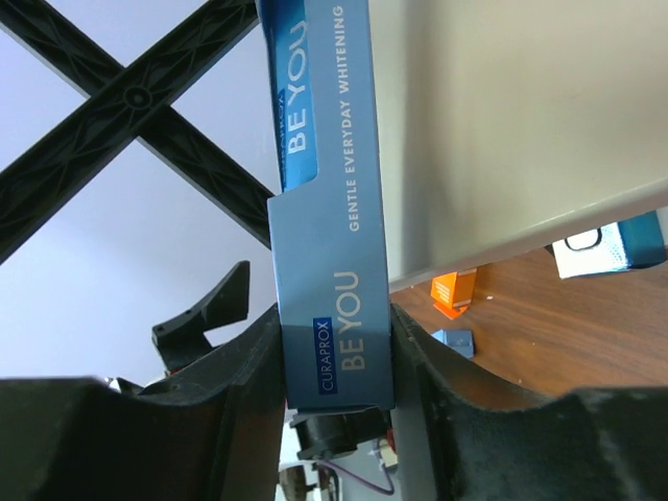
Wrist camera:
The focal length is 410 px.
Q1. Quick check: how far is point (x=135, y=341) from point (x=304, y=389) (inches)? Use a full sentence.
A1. Between point (x=135, y=341) and point (x=304, y=389), the distance is 30.5 in.

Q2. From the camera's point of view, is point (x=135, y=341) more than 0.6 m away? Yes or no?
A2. yes

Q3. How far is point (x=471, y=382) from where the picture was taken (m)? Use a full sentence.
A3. Along the camera's viewing axis, point (x=471, y=382) is 0.074 m out.

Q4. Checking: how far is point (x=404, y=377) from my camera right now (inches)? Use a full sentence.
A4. Point (x=404, y=377) has a depth from the camera of 3.9 in.

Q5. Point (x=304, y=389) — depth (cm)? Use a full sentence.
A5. The depth of point (x=304, y=389) is 11.8 cm.

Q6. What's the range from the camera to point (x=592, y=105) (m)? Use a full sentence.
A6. Seen from the camera, point (x=592, y=105) lies at a depth of 0.080 m.

